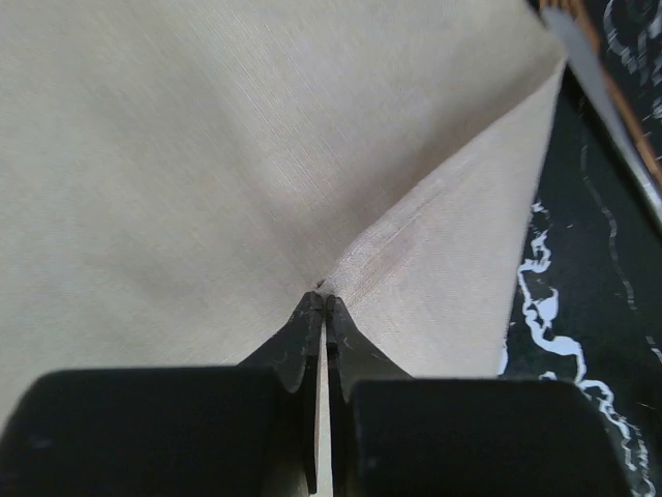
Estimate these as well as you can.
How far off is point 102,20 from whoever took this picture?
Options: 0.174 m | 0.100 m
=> 0.174 m
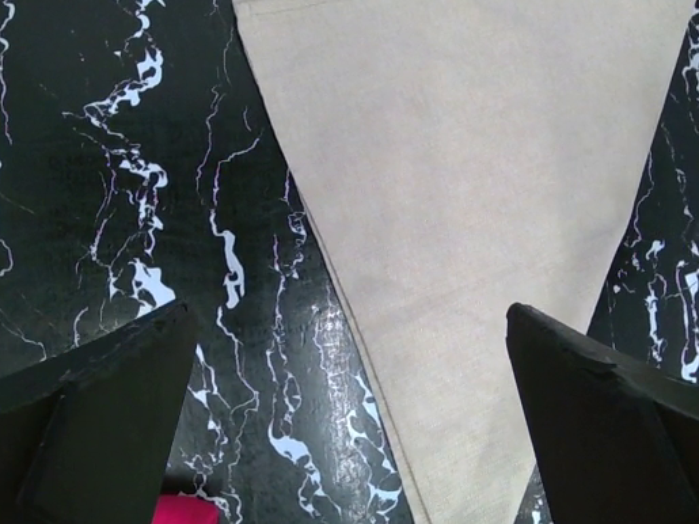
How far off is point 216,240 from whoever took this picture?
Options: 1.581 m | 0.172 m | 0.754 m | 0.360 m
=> 0.360 m
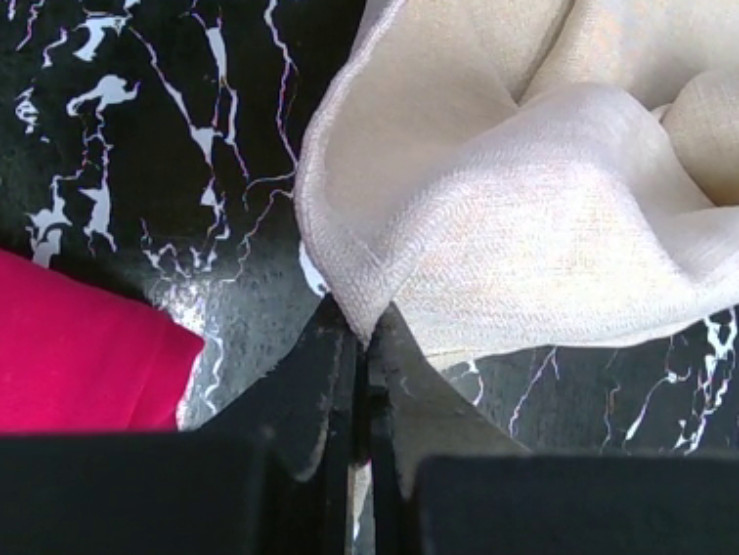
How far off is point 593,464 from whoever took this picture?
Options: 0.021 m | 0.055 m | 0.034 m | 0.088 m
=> 0.034 m
